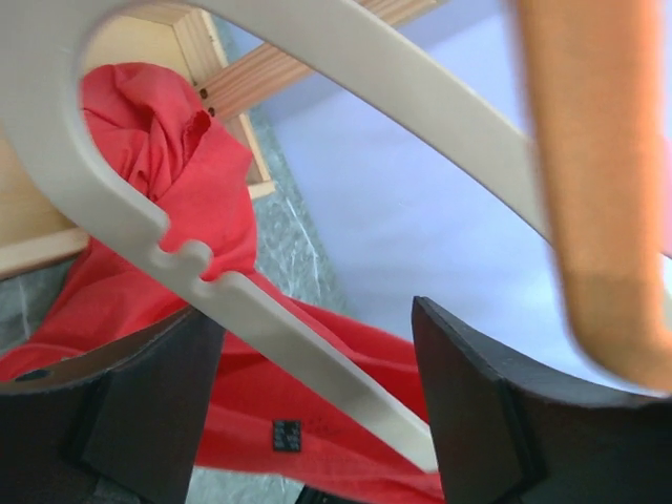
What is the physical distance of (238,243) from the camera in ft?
1.291

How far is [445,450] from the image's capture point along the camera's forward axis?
0.341 feet

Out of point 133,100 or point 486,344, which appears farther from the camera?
point 133,100

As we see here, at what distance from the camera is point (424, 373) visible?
0.415 feet

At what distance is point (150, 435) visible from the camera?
0.090m

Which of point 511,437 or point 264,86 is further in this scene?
point 264,86

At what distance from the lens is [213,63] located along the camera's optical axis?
1.526 ft

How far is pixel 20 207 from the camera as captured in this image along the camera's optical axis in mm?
301

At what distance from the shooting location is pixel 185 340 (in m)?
0.110

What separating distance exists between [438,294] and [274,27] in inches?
23.79

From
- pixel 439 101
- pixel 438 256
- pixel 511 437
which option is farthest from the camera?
pixel 438 256

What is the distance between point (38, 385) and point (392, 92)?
0.276 feet

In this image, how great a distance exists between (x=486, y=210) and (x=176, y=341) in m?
0.535

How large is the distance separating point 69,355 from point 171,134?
17.4 centimetres

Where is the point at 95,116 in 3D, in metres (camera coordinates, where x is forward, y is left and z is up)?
(0.318, 0.187, 0.108)

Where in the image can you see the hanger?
[285, 329]

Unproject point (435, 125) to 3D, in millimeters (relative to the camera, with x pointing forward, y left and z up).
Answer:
(90, -22, 28)

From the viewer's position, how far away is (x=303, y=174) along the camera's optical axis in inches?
25.77
